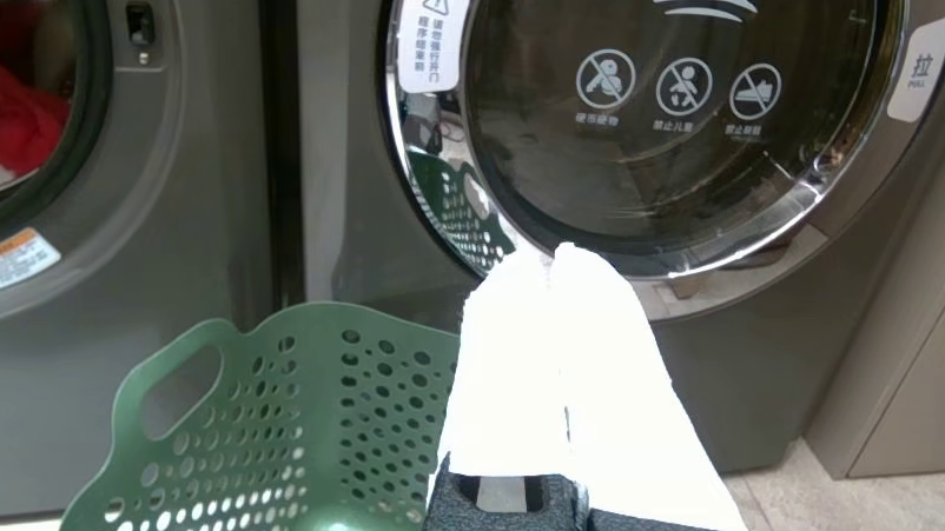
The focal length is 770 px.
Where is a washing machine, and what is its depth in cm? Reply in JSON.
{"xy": [636, 67], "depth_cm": 67.7}
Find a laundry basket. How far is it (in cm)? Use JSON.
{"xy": [275, 488], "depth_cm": 81.5}
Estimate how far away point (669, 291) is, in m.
0.811
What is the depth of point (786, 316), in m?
0.888
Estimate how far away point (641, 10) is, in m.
0.649
